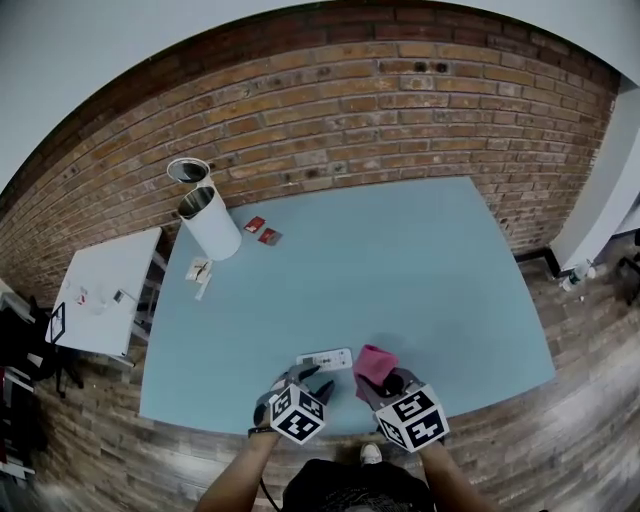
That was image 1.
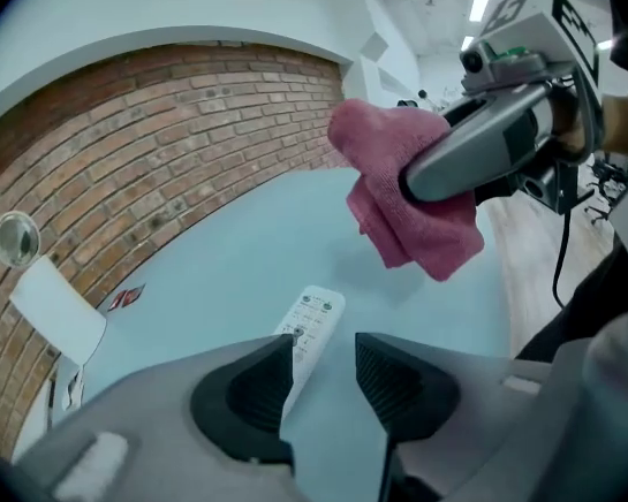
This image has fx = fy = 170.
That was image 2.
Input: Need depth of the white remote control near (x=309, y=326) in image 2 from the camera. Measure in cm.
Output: Looks like 15.2 centimetres.
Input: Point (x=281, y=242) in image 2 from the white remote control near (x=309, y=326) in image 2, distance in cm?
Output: Just about 19.6 centimetres.
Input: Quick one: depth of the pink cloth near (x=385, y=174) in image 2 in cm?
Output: Roughly 9.9 centimetres from the viewpoint.
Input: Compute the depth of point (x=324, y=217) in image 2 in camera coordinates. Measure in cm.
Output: I'd estimate 35.7 centimetres.
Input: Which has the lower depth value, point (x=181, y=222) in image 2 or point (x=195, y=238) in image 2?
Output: The closer one is point (x=195, y=238) in image 2.
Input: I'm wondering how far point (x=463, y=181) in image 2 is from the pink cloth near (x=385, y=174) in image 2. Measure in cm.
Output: Looks like 5.1 centimetres.
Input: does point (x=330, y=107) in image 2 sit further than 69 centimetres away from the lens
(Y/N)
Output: Y
